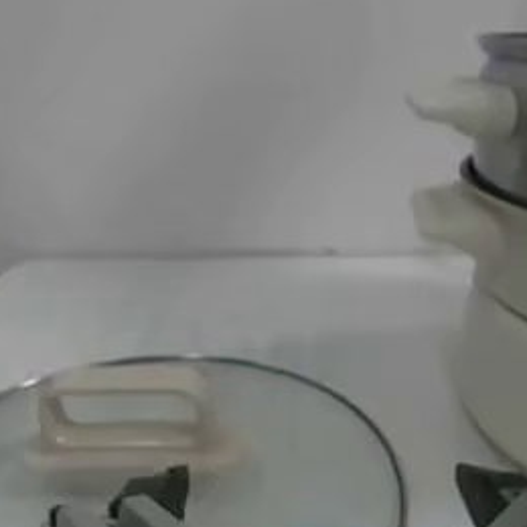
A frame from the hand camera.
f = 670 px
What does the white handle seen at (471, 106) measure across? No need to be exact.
I'd say 5 cm.

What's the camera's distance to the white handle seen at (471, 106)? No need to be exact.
About 31 cm from the camera.

